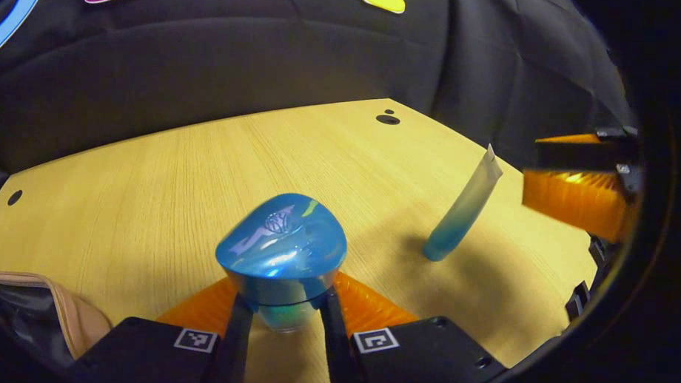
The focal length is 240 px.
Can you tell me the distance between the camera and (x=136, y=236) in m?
0.187

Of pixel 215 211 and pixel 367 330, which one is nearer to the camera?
pixel 367 330

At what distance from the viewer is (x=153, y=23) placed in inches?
7.26

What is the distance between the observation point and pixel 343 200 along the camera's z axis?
29.4 cm

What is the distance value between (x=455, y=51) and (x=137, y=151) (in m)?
0.946

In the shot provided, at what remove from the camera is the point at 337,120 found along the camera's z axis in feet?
1.564

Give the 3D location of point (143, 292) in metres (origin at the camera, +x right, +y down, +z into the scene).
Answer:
(-0.170, 0.114, 0.145)

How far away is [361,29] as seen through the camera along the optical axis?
0.418m

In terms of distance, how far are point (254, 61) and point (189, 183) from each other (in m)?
0.276

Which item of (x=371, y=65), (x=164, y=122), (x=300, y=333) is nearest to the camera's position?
(x=300, y=333)

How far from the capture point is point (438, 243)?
0.723 ft

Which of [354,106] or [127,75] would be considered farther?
[354,106]

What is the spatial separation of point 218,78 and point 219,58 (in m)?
0.044

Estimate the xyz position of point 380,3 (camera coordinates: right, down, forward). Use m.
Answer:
(0.125, -0.481, 0.381)

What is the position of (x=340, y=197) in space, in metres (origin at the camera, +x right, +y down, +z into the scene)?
(0.000, 0.009, 0.298)

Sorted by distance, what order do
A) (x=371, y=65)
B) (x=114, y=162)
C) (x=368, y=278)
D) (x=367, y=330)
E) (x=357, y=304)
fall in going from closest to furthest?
(x=367, y=330) → (x=357, y=304) → (x=368, y=278) → (x=114, y=162) → (x=371, y=65)

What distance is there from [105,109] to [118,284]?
1.154ft

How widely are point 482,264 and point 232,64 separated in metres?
0.513

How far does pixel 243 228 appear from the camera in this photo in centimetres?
8.4

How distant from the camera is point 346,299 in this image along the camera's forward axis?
0.112 meters

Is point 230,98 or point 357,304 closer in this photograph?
point 357,304

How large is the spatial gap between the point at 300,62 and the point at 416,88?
42.4 cm

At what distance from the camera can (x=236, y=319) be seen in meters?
0.082
